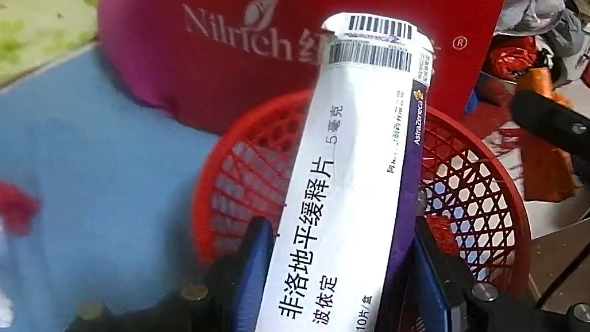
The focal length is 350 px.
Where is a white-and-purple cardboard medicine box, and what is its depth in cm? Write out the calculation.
Location: (347, 195)
Endpoints: (289, 182), (413, 204)
Span in pixels = √((413 − 289)² + (204 − 182)²) = 126 px
True span ≈ 4.0 cm
Depth = focal length × true span ÷ span in pixels = 350 × 4.0 ÷ 126 = 11.1 cm
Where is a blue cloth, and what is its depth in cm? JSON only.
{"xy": [77, 201], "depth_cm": 33.9}
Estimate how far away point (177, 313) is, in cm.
6.7
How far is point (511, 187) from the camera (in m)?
0.256
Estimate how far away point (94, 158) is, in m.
0.395
